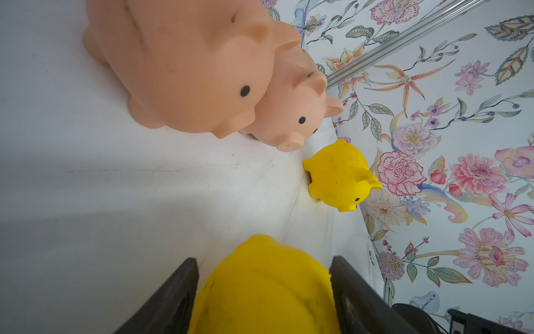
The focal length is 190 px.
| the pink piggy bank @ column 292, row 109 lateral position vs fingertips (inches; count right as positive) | 1.1 |
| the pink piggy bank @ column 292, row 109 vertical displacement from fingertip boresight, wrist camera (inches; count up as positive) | 1.9 |
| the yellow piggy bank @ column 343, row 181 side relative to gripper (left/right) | right |
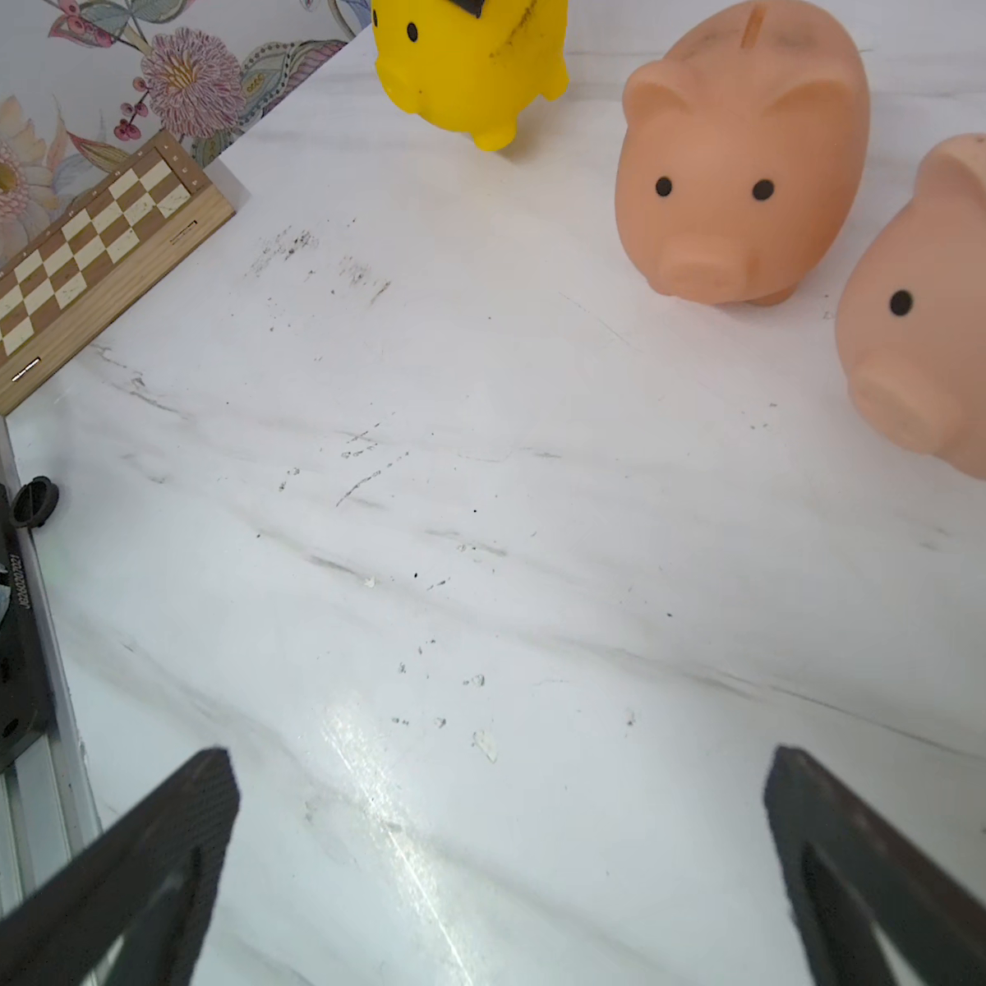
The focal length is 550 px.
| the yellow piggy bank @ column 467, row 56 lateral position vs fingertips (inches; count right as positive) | -0.7 |
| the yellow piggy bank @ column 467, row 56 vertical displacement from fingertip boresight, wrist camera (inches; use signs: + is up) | 5.5 |
